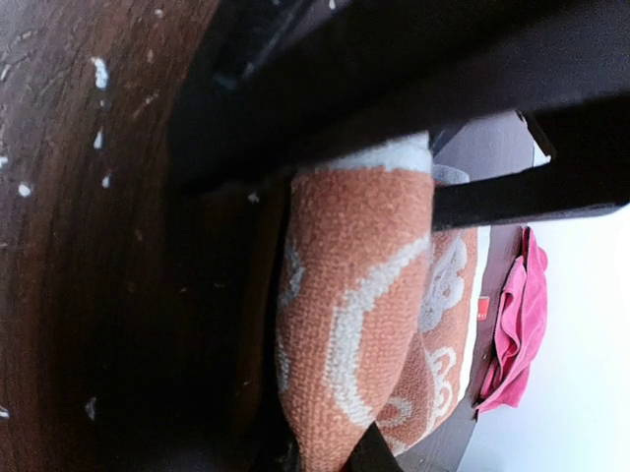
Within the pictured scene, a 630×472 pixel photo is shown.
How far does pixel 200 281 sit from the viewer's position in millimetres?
73

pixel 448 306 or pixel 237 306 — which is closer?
pixel 237 306

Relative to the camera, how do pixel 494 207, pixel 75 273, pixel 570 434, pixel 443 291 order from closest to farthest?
pixel 75 273 < pixel 494 207 < pixel 443 291 < pixel 570 434

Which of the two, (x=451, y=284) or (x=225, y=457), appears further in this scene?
(x=451, y=284)

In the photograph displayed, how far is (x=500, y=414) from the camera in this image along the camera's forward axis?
464mm

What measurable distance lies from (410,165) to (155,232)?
2.12 inches

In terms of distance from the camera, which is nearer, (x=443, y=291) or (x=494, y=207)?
(x=494, y=207)

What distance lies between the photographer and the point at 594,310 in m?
0.400

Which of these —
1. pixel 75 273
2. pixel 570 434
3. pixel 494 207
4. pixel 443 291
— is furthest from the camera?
pixel 570 434

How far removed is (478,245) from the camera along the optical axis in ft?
0.473

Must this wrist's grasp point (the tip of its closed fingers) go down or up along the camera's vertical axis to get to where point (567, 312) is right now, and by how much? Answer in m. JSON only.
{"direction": "down", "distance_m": 0.073}

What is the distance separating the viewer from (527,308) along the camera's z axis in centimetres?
39.9

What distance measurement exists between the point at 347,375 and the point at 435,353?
9.1cm

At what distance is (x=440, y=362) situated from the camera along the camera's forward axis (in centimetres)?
13.8

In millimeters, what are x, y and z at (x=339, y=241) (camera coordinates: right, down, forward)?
(4, 1, 64)

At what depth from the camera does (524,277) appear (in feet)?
1.323

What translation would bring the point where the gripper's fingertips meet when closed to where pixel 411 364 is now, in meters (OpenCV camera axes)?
(0.032, -0.007, 0.020)

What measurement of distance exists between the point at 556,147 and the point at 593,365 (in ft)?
1.785

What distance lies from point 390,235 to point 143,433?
74 mm

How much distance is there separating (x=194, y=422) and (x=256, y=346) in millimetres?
28

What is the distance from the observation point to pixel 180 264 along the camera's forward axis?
2.69 inches

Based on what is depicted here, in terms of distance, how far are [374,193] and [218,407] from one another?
6.9 cm

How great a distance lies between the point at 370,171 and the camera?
0.210 ft

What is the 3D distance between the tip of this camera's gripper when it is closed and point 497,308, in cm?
35.3

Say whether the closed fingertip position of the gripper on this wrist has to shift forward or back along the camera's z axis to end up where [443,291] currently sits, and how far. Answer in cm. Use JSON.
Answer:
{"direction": "forward", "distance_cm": 4.3}

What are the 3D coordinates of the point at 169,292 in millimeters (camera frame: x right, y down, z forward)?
(-33, 13, 67)

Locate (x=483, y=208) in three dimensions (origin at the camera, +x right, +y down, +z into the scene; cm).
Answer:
(4.3, -0.6, 8.0)
